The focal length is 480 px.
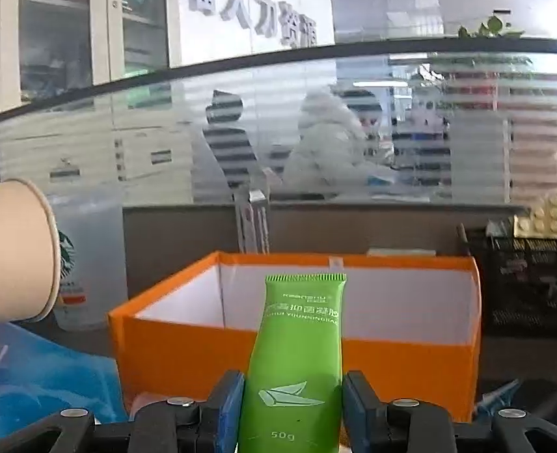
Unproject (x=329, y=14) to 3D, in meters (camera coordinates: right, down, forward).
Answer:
(0.537, -2.297, 4.892)

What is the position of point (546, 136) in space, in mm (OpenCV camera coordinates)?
(338, -120, 543)

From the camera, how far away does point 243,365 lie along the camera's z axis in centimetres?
33.2

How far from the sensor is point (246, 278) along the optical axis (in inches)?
21.30

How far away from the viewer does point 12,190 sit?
7.97 inches

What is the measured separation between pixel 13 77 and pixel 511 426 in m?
1.193

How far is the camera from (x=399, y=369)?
293 millimetres

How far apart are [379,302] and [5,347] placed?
45.7 cm

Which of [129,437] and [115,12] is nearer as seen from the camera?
[129,437]

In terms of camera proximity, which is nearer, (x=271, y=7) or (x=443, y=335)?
(x=443, y=335)

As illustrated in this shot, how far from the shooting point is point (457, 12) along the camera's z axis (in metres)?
4.559

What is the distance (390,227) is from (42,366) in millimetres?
474

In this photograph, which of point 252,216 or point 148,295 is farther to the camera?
point 252,216

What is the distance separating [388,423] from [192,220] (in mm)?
676

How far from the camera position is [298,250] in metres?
0.694

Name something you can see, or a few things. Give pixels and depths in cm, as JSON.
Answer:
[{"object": "open rectangular orange cardboard box", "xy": [409, 371], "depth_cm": 29.2}, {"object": "glossy green plastic tube", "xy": [295, 394], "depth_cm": 11.6}]

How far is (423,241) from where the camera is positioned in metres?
0.624

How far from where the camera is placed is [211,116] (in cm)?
71.2
